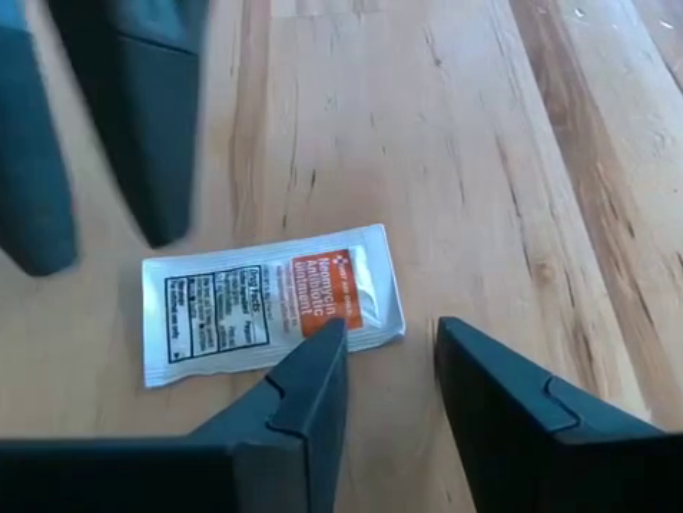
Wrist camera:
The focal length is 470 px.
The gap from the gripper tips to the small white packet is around 3.9 centimetres.
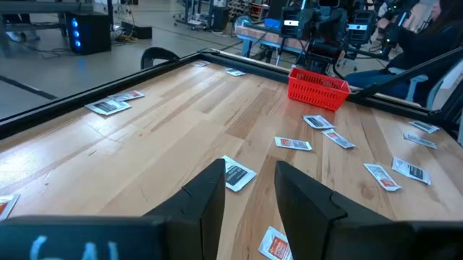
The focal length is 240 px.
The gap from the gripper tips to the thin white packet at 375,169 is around 37.0 centimetres.
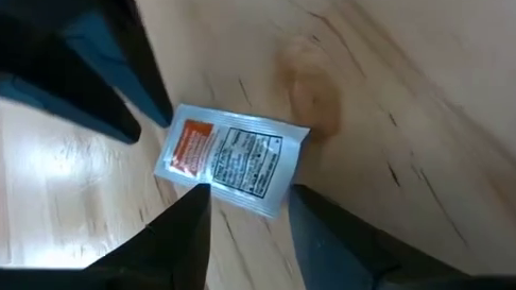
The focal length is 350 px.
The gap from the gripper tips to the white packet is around 1.9 centimetres.
